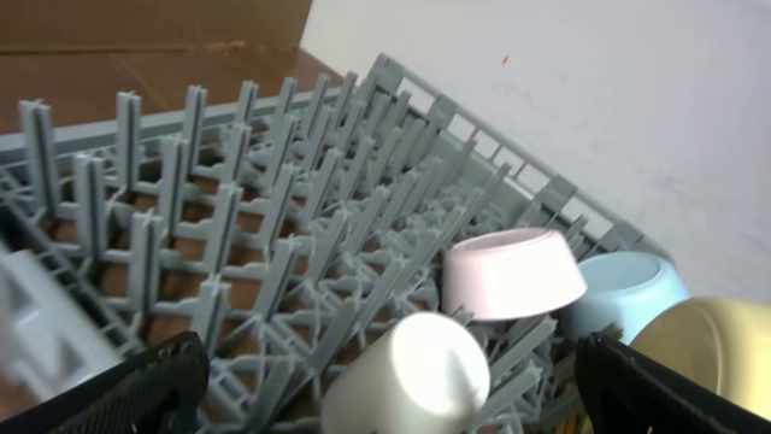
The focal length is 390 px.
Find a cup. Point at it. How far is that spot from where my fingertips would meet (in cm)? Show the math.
Where the fingertips would meet: pixel (384, 356), depth ≈ 9.5 cm
Cup: pixel (512, 277), depth ≈ 27.9 cm
Ahead = object depth - fingertip depth = 27.9 - 9.5 = 18.4 cm
Right of the fingertips ≈ 8.9 cm
Down from the fingertips ≈ 0.9 cm
Distance = √(ahead² + right² + down²) = √(18.4² + 8.9² + 0.9²) = 20.5 cm
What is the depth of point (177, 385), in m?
0.09
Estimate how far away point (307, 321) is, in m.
0.29
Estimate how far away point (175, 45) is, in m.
0.53
